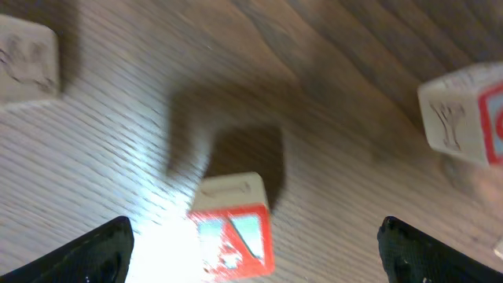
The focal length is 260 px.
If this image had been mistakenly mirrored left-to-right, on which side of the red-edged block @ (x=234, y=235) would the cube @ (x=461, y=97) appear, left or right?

left

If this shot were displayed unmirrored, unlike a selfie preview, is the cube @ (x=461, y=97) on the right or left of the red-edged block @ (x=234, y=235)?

right

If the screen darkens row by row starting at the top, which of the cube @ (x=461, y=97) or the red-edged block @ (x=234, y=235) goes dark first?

the cube

